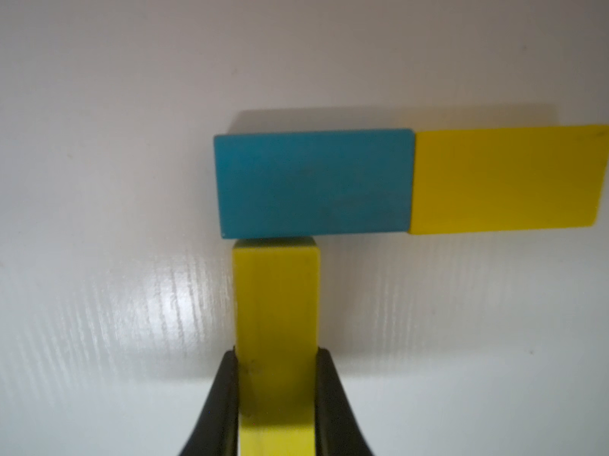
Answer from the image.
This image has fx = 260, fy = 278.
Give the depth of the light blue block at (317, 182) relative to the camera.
Maybe 8.0cm.
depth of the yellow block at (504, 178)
It's roughly 8.1cm from the lens.
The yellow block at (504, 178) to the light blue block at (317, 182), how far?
6.0cm
